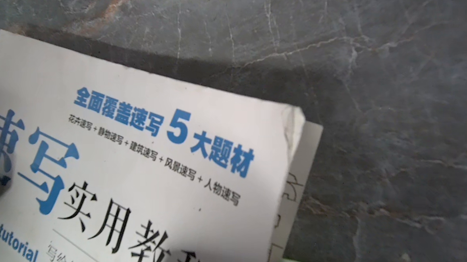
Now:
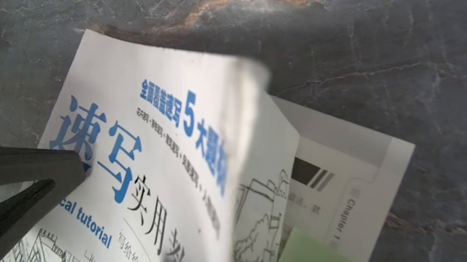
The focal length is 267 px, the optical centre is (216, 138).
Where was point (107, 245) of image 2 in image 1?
[33, 261]
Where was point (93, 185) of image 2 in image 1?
[14, 198]
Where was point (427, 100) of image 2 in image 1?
[344, 76]
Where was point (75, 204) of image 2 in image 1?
out of view
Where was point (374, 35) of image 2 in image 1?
[291, 12]
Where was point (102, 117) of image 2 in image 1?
[20, 124]
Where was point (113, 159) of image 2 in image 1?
[36, 169]
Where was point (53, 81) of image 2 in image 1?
out of view
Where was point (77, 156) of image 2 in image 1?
out of view
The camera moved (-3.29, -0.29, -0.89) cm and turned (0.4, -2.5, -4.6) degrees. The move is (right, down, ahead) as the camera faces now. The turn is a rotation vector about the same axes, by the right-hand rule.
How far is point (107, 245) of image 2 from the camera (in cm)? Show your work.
In image 1: (33, 261)
Lens distortion: small, but non-square pixels can throw off triangulation
Depth ≈ 14.9 cm
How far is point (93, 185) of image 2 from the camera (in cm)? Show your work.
In image 1: (14, 198)
Lens distortion: small
Corrected for the turn = (14, 198) rotated by (-0.4, 2.5, 4.6) degrees = (27, 183)
Disparity in x = 27 − 93 = -66 px
Pixels from centre = 27 − 216 = -189 px
Depth = (focal length × move right − pixels from centre × move ahead) ÷ disparity = (267 × (-3.29) − (-189) × (-0.89)) ÷ (-66) = (-878.43 − 168.21) ÷ (-66) = -1046.64 ÷ (-66) = 15.9 cm
